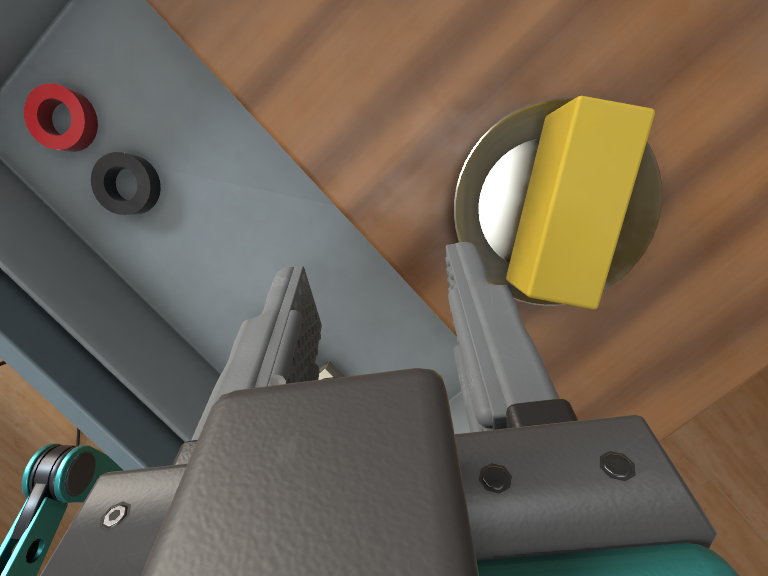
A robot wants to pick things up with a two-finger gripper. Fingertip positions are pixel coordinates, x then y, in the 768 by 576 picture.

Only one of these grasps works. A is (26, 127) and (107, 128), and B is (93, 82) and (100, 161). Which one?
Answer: A

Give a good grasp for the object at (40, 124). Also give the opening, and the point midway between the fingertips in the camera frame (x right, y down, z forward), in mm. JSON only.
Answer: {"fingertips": [[62, 161], [69, 76]], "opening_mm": 81, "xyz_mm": [-314, -166, 423]}

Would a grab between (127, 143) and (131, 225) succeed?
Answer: Yes

